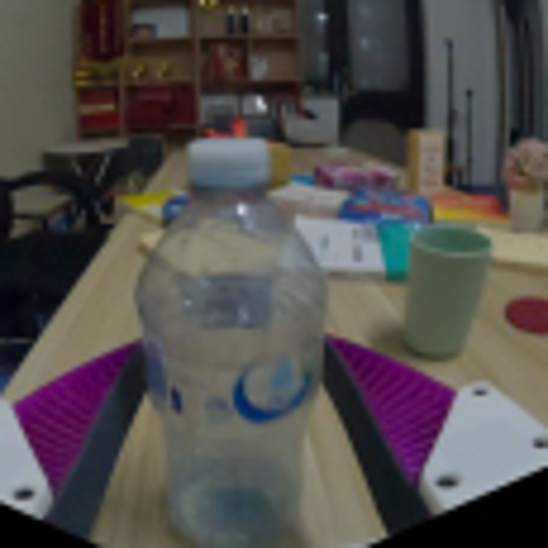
please estimate depth for the shelf at (x=202, y=35) -> 9.6 ft
Estimate the camera's range to the green cup at (x=445, y=288). -> 1.1 ft
Please compute the straight-line distance between the spot at pixel (x=507, y=69) and the green cup at (x=445, y=288). -> 13.9 ft
how far away is the red round coaster at (x=540, y=316) from the camera in this shot -> 1.4 ft
is the camera less than 7 ft away from the spot at pixel (x=540, y=116) -> No
The spot at pixel (x=102, y=517) further away than the spot at pixel (x=474, y=407)? -> Yes
